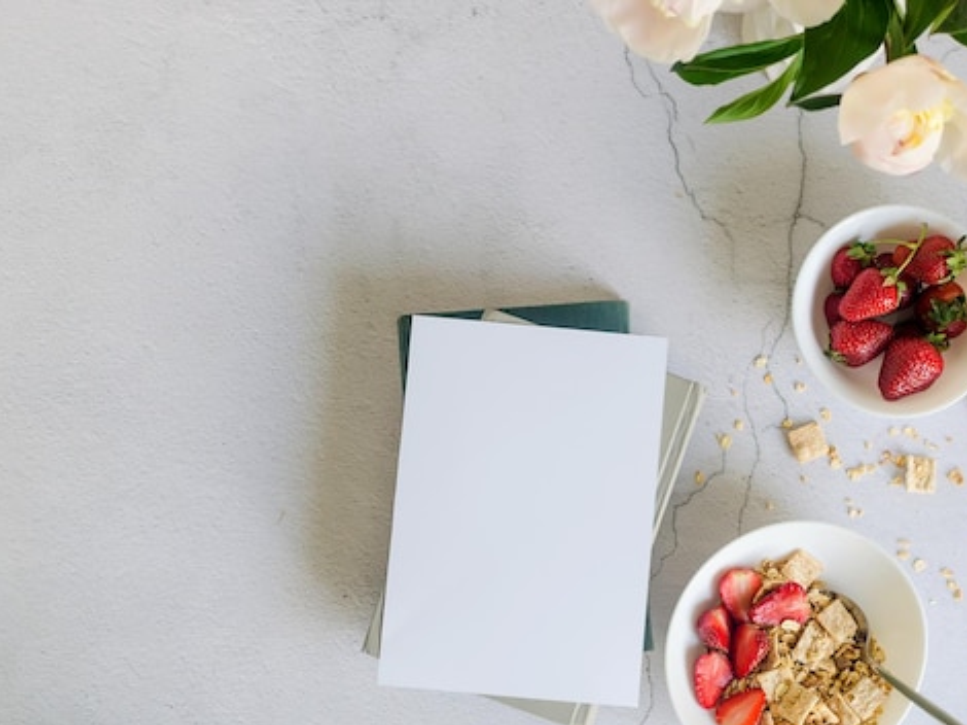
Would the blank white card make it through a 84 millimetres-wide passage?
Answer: No.
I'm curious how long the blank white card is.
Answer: 211 millimetres.
